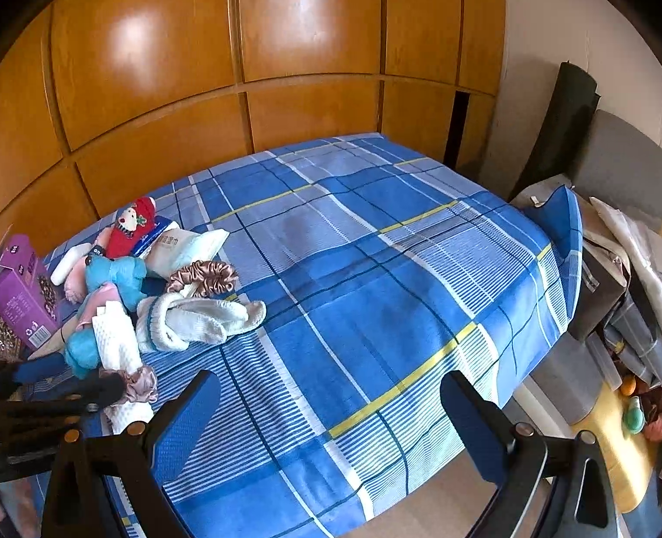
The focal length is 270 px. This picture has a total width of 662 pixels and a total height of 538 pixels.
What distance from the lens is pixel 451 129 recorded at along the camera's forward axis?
34.37 inches

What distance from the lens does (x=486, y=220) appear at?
1.146 ft

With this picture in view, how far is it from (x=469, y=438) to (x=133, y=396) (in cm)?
20.5

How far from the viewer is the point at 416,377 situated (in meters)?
0.19

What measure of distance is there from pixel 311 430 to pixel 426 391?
0.299 feet

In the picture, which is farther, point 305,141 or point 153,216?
point 305,141

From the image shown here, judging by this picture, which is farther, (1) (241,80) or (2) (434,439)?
(1) (241,80)

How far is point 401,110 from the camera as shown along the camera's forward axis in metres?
0.70

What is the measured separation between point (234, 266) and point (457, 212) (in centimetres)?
31.6

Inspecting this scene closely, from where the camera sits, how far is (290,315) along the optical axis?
0.746ft

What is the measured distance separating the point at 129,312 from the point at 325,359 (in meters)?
0.20

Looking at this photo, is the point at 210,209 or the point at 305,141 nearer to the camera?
the point at 210,209

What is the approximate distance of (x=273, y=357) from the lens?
198mm

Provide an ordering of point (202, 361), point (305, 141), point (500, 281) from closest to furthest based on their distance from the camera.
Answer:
point (202, 361), point (500, 281), point (305, 141)

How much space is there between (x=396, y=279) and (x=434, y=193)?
8.84 inches

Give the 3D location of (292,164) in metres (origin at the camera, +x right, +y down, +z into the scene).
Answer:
(-0.071, -0.198, 0.475)

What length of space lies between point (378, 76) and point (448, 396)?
775mm

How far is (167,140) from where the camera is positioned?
0.42 metres

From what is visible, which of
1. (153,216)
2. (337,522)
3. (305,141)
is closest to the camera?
(337,522)

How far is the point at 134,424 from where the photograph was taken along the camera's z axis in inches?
2.23

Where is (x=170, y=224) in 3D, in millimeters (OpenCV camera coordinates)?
(-212, -63, 305)

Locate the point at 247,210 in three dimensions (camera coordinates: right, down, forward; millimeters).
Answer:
(-118, -84, 362)

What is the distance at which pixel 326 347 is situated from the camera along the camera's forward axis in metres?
0.21
